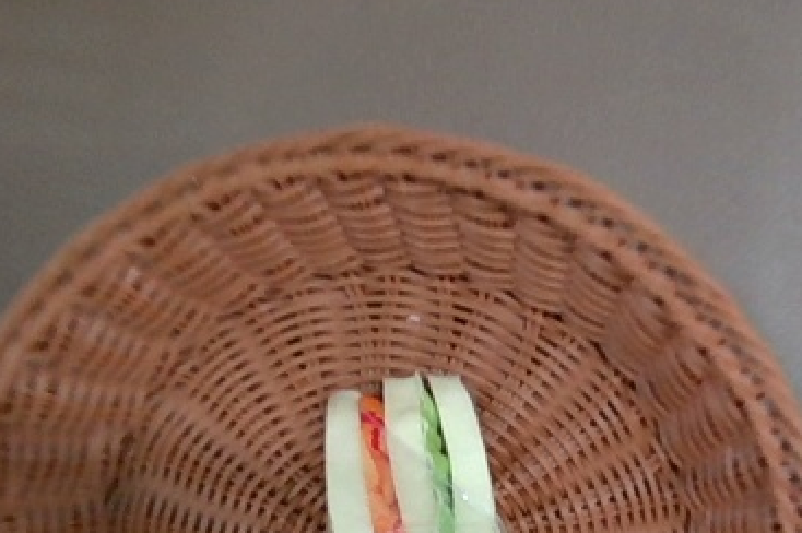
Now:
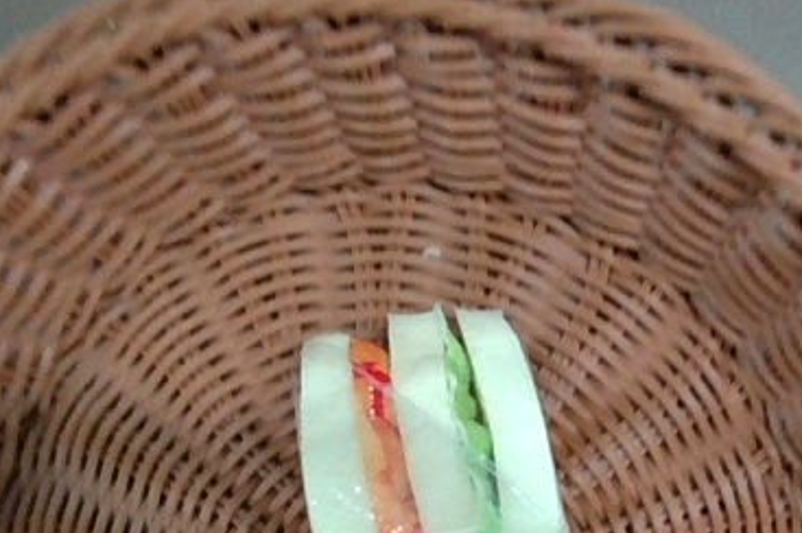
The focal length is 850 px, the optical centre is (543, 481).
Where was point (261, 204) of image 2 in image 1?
[291, 286]
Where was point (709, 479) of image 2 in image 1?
[615, 476]
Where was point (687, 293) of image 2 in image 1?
[596, 343]
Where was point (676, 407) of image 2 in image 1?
[589, 425]
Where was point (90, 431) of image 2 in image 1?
[171, 451]
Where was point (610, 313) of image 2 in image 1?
[541, 359]
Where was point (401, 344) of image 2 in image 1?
[391, 399]
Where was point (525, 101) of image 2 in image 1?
[473, 220]
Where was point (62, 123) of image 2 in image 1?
[161, 244]
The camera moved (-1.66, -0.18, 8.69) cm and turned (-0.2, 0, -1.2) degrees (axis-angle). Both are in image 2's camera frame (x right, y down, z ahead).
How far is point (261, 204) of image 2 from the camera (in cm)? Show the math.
Same point in image 1: (291, 286)
Lens distortion: small
Without the rotation = (291, 286) rotated by (0.2, 0, 1.2) degrees = (295, 278)
Parallax in y = 278 − 204 = 74 px
Pixels from centre = 278 − 481 = -203 px
Depth = (focal length × move down − pixels from centre × move ahead) ÷ parallax = (850 × (-0.18) − (-203) × 8.69) ÷ 74 = (-153 − (-1764.07)) ÷ 74 = 1611.07 ÷ 74 = 21.8 cm
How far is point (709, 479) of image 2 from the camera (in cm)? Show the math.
Same point in image 1: (615, 476)
Lens distortion: small
Without the rotation = (615, 476) rotated by (0.2, 0, 1.2) degrees = (615, 475)
Parallax in x = 615 − 709 = -94 px
Pixels from centre = 615 − 543 = 72 px
Depth = (focal length × move right − pixels from centre × move ahead) ÷ parallax = (850 × (-1.66) − 72 × 8.69) ÷ (-94) = (-1411 − 625.68) ÷ (-94) = -2036.68 ÷ (-94) = 21.7 cm
